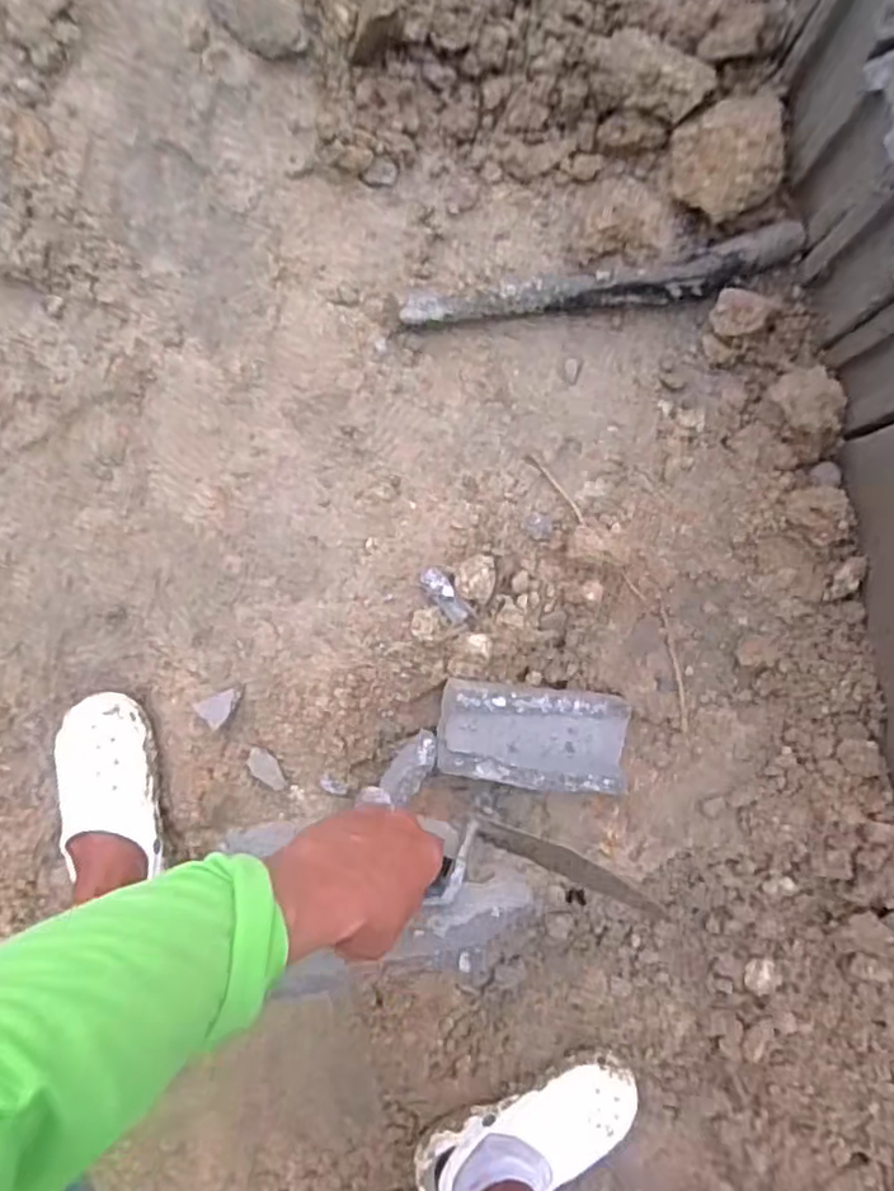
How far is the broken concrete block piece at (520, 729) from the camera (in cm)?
81.2
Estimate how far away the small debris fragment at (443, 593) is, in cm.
82.1
